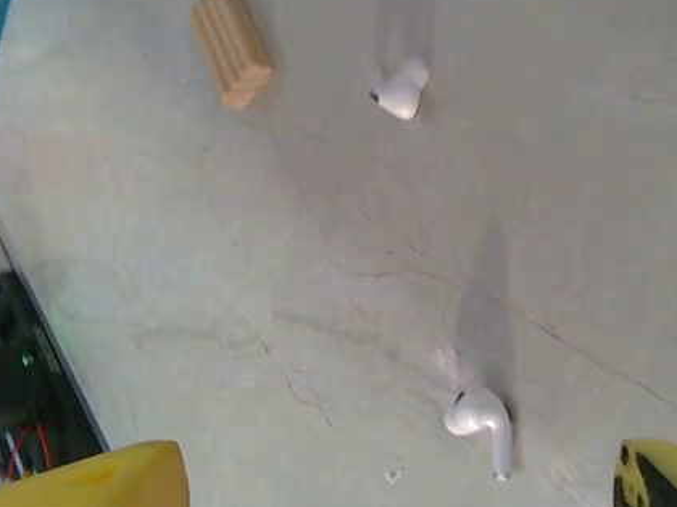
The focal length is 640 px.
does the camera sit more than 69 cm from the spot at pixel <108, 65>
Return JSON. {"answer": false}
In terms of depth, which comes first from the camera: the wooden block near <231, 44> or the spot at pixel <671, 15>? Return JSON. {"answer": "spot at pixel <671, 15>"}
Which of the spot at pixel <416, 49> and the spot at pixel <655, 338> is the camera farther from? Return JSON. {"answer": "spot at pixel <416, 49>"}
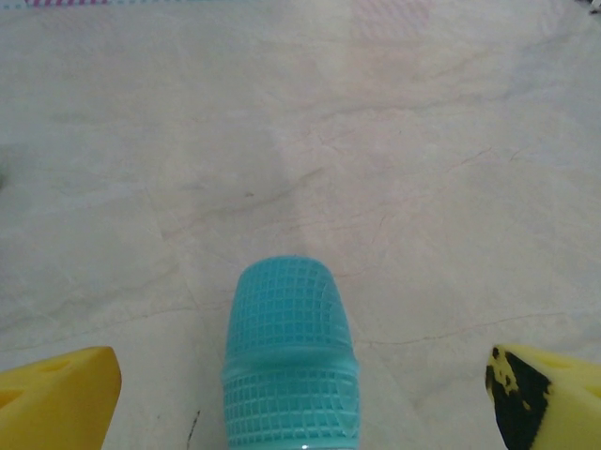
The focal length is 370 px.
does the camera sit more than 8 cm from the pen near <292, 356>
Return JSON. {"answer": true}
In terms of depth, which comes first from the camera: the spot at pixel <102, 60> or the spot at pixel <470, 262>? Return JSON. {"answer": "spot at pixel <470, 262>"}
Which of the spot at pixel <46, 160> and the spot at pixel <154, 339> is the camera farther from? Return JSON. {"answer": "spot at pixel <46, 160>"}
